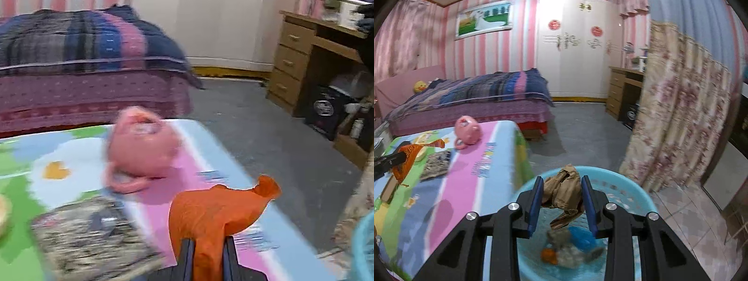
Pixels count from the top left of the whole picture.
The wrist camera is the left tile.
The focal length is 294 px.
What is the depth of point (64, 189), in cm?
31.5
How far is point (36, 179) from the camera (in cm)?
31.8
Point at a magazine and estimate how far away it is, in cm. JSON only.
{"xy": [92, 242], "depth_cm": 24.4}
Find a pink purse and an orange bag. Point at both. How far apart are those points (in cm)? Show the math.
Pink purse: pixel (142, 148), depth ~ 32.0 cm
Orange bag: pixel (213, 220), depth ~ 11.9 cm
Offset across the image ~ 8.8 cm
Depth offset = 32.0 - 11.9 = 20.1 cm
Straight-line distance = sqrt(offset across the image**2 + depth offset**2) = sqrt(8.8**2 + 20.1**2) = 21.9 cm
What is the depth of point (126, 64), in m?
0.960
